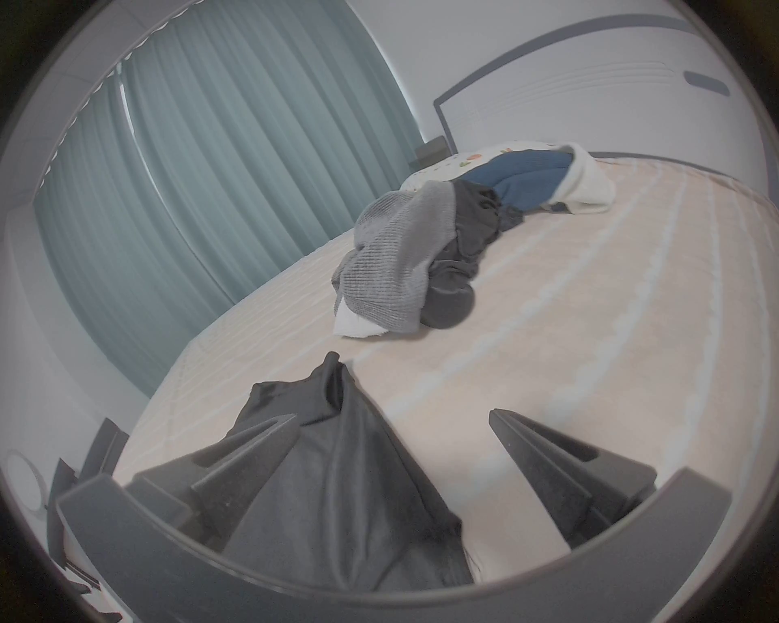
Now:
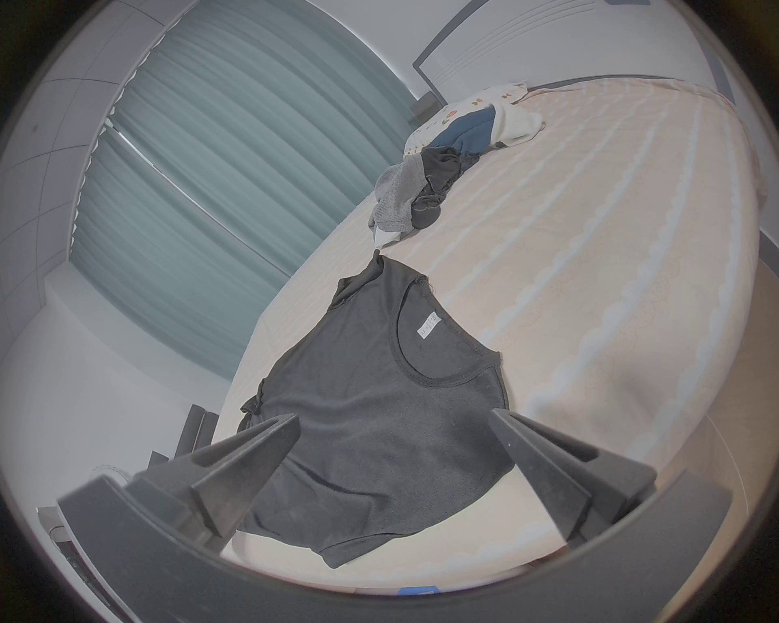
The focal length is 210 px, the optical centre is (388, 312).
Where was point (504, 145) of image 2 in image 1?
[566, 209]
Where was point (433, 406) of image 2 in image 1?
out of view
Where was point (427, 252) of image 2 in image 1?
[461, 420]
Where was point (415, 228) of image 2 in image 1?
[425, 325]
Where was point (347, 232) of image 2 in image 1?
[306, 273]
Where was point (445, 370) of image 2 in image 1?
out of view
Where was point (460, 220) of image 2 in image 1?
[541, 348]
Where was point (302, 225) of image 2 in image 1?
[263, 247]
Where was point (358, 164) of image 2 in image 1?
[343, 195]
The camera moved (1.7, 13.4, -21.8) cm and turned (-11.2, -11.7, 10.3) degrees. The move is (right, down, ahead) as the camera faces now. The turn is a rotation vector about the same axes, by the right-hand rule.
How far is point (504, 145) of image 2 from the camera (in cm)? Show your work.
Match in image 1: (566, 209)
Lens distortion: too large to triangulate
Depth by eye ≈ 37.3 cm
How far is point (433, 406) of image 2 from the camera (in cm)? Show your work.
Match in image 1: out of view, so can't triangulate
Depth by eye ≈ 17.8 cm
